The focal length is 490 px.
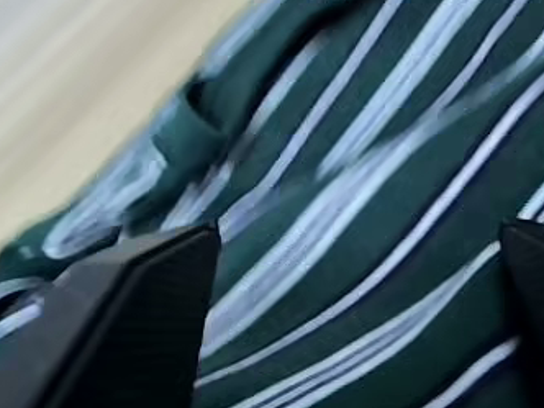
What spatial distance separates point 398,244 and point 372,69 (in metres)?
0.075

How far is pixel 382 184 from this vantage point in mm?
122

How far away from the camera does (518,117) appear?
110mm

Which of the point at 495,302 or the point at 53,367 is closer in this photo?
the point at 53,367

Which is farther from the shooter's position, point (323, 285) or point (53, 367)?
point (323, 285)

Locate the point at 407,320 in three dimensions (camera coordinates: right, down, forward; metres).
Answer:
(0.028, 0.024, 0.099)

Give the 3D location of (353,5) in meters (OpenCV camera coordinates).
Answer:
(0.029, -0.071, 0.178)

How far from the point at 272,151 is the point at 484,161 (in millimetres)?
80

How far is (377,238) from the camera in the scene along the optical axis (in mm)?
115

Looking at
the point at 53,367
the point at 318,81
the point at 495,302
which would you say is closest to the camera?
the point at 53,367

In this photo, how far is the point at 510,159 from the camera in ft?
0.347

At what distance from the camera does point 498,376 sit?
82 mm

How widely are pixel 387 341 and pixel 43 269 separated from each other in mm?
141

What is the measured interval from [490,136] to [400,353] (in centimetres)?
5.4

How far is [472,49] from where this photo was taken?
0.463 ft

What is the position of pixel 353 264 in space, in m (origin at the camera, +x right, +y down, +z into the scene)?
(0.019, 0.014, 0.115)

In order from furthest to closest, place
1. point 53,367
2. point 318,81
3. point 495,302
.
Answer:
point 318,81
point 495,302
point 53,367

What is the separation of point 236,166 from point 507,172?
0.098 meters

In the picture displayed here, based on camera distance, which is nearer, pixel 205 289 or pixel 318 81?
pixel 205 289

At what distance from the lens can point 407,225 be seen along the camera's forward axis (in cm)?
11.2

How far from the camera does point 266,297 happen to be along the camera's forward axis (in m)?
0.123

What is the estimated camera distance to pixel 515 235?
0.255 ft
